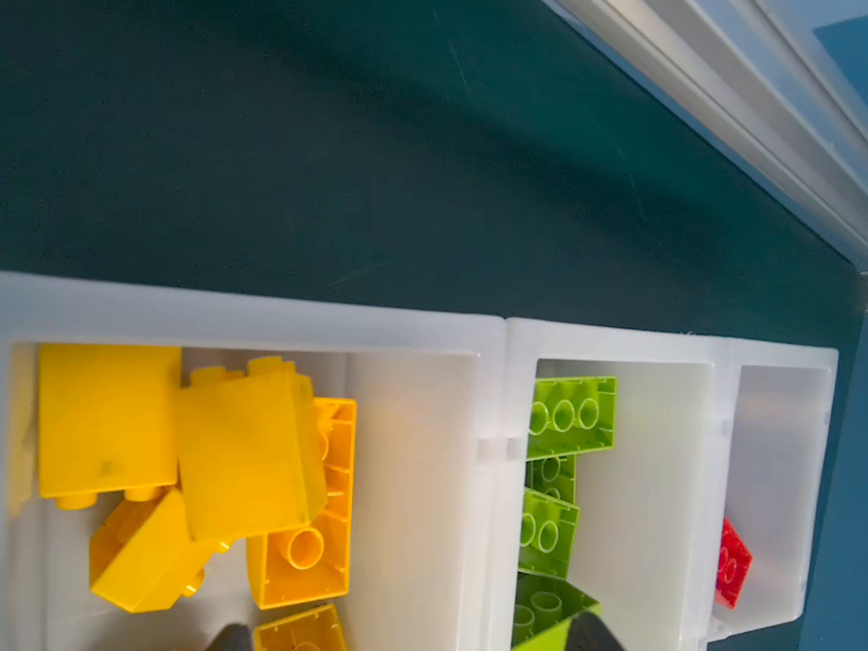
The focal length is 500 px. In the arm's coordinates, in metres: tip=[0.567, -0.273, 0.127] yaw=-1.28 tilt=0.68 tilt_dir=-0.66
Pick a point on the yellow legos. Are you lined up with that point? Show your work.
Yellow legos: at (238, 452)
Spot straight below the gripper: (302, 507)
Offset right in the image ≈ -0.014 m
Offset up in the image ≈ 0.016 m
Image right, in the arm's axes = (cos(yaw), sin(yaw)) = (cos(-1.28), sin(-1.28)) = (0.287, -0.958)
Image up, in the arm's axes = (-sin(yaw), cos(yaw)) = (0.958, 0.287)
Move = offset right * image right + offset up * image up = -0.014 * (0.287, -0.958) + 0.016 * (0.958, 0.287) = (0.011, 0.018) m
Goal = tip + move = (0.567, -0.273) + (0.011, 0.018) = (0.578, -0.255) m
Length of the move = sqrt(0.011^2 + 0.018^2) = 0.021 m
Lined up (within 0.02 m)? 0.021 >= 0.02, so no
